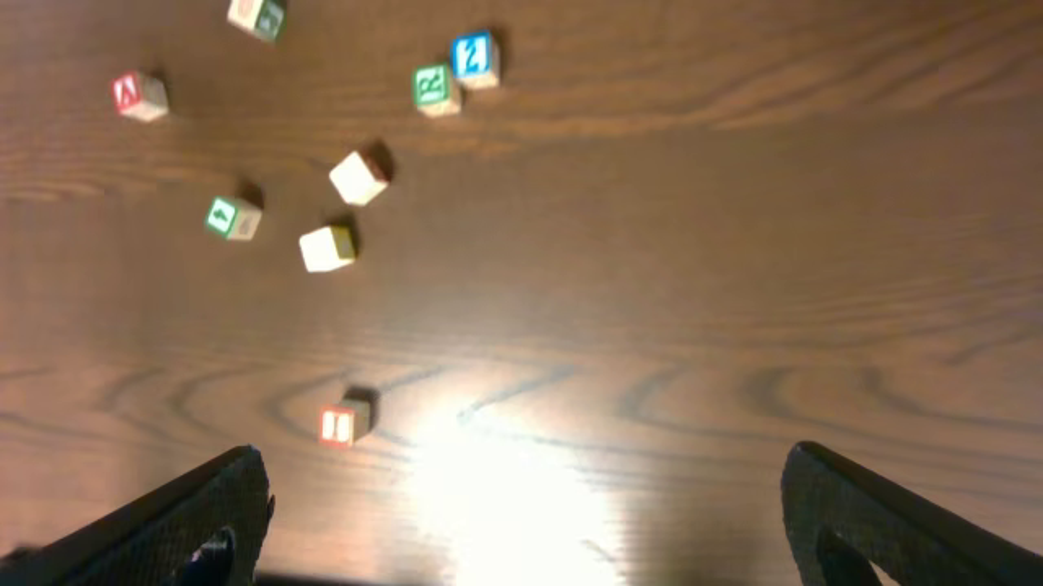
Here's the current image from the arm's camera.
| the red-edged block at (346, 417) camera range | 44.5 cm |
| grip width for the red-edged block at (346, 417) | 4.0 cm |
